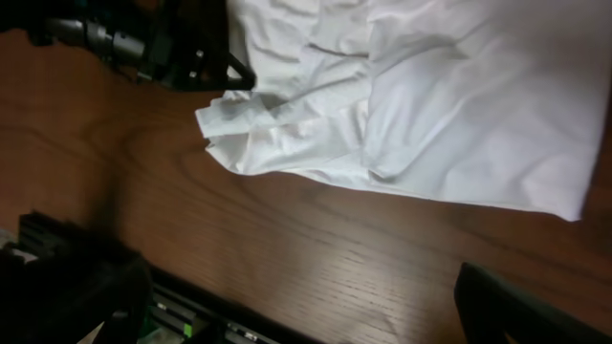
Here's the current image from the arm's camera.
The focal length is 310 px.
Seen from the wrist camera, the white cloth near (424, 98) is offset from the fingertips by 4.0 inches right.
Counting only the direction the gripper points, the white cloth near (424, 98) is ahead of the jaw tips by 7.5 inches.
